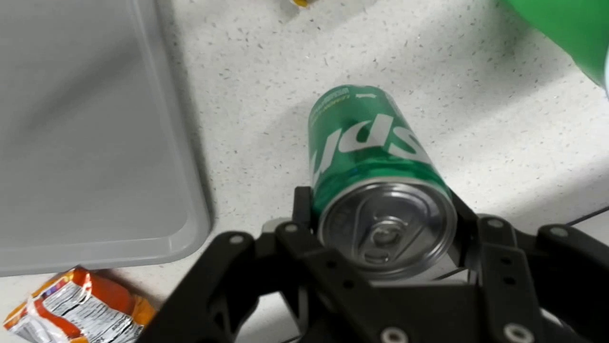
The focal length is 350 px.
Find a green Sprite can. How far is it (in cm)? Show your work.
Pixel: (383, 208)
Opposite edges: (318, 218), (424, 150)
Apparent size = √((424 - 318)² + (218 - 150)²) = 126 px
Real size ≈ 5.4 cm
Distance from the camera = focal length × real size / apparent size = 350 × 5.4 / 126 = 15.0 cm
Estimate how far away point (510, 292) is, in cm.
8.0
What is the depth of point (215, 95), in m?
0.247
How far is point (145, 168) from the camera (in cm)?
27.7
